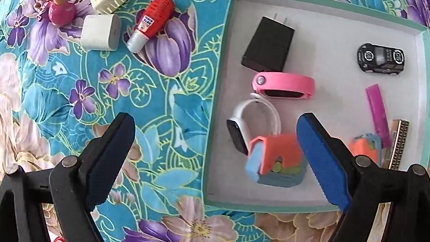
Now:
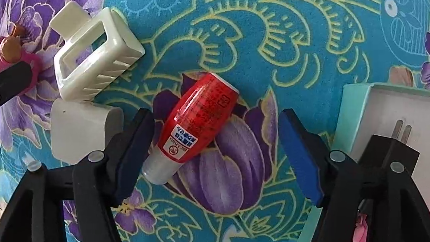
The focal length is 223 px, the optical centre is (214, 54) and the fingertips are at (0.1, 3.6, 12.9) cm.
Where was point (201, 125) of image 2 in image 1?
[155, 14]
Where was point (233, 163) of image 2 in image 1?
[174, 42]
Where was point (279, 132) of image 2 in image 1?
[197, 23]
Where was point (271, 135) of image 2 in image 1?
[193, 25]
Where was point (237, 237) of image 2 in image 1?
[178, 93]
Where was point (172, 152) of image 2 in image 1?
[141, 28]
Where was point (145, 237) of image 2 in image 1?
[122, 99]
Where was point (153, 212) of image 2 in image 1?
[130, 79]
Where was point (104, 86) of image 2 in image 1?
[114, 9]
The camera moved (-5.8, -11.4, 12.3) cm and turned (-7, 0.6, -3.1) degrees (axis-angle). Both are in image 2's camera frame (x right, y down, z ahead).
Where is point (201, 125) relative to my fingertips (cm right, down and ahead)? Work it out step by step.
Match in image 1: (155, 14)
Lens distortion: small
Without the rotation = (155, 14) rotated by (7, -0.6, 3.1) degrees = (154, -18)
Parallax in y = -18 - 125 = -143 px
Pixels from centre = -18 - 54 = -72 px
Depth = (focal length * move down - pixels from centre * move ahead) / parallax = (223 * (-11.4) - (-72) * 12.3) / (-143) = (-2542.2 - (-885.6)) / (-143) = -1656.6 / (-143) = 11.6 cm
Right of the camera = (x - centre x) * depth / focal length = (201 - 214) * 11.6 / 223 = -0.7 cm
Down from the camera = (y - centre y) * depth / focal length = (125 - 54) * 11.6 / 223 = 3.7 cm
Offset = (right, down, depth) - fingertips = (-0.7, 3.7, 11.6) - (0.1, 3.6, 12.9) = (-0.8, 0.1, -1.3) cm
Would the fingertips close on that exact spot? yes
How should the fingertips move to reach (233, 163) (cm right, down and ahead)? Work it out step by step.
Match in image 1: (174, 42)
Lens distortion: large, but it has little effect on this depth
Without the rotation = (174, 42) rotated by (7, -0.6, 3.1) degrees = (172, 12)
Parallax in y = 12 - 163 = -151 px
Pixels from centre = 12 - 54 = -42 px
Depth = (focal length * move down - pixels from centre * move ahead) / parallax = (223 * (-11.4) - (-42) * 12.3) / (-151) = (-2542.2 - (-516.6)) / (-151) = -2025.6 / (-151) = 13.4 cm
Right of the camera ≈ 1.2 cm
Down from the camera ≈ 7.1 cm
Offset = (right, down, depth) - fingertips = (1.2, 7.1, 13.4) - (0.1, 3.6, 12.9) = (1.1, 3.5, 0.5) cm
Would the fingertips close on that exact spot? no
